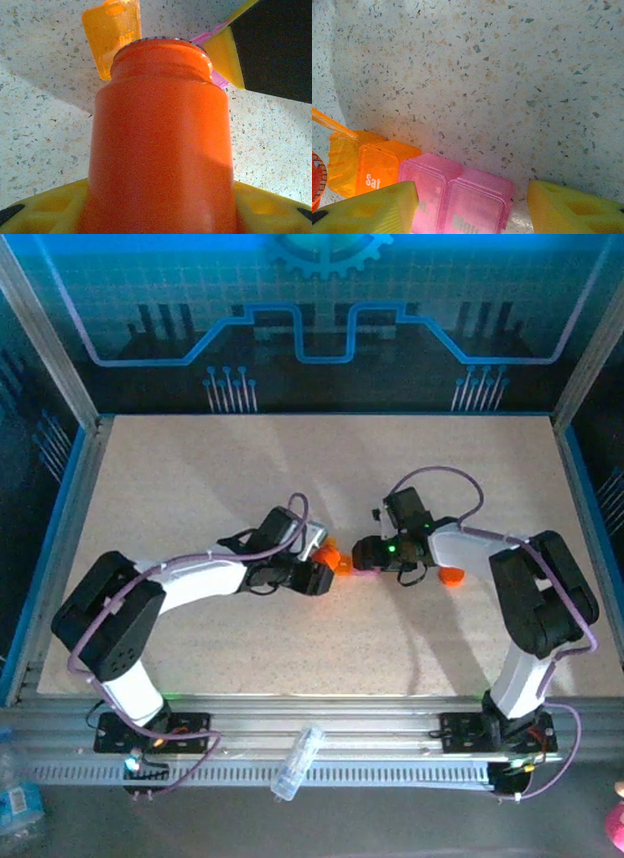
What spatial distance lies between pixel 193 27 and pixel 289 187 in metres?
0.172

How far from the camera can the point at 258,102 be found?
0.173 metres

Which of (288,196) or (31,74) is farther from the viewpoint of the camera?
(288,196)

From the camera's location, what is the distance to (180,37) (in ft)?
0.497

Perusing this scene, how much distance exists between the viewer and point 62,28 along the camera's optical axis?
12.2cm

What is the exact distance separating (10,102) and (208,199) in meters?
0.119

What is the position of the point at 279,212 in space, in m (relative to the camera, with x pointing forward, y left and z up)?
(0.060, -0.040, -0.031)

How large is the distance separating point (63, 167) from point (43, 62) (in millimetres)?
66

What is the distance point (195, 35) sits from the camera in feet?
0.514

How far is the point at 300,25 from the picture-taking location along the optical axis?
0.239 ft

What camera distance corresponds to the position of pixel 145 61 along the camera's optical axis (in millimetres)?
63

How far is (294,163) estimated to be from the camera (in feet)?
0.600

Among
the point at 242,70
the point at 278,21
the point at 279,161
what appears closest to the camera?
the point at 278,21

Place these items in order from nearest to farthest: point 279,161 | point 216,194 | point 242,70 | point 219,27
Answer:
1. point 216,194
2. point 242,70
3. point 219,27
4. point 279,161

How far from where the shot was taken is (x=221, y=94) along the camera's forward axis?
65 mm

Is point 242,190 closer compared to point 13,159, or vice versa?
point 242,190

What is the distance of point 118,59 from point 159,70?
0.71 inches

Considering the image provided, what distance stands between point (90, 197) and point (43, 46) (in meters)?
0.104

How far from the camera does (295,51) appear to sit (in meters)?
0.079

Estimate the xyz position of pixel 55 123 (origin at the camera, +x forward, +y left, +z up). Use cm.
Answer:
(11.7, 6.2, -0.4)

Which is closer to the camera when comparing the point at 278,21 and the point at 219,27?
the point at 278,21

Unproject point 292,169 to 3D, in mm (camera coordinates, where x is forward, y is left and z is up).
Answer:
(181, -132, -50)

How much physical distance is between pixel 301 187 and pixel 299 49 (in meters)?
0.167
